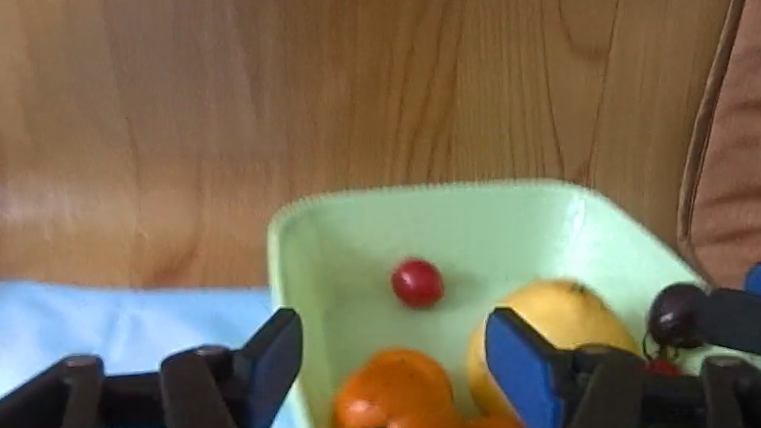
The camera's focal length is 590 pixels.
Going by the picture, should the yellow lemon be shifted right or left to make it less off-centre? left
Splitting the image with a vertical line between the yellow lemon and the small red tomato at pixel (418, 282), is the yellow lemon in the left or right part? right
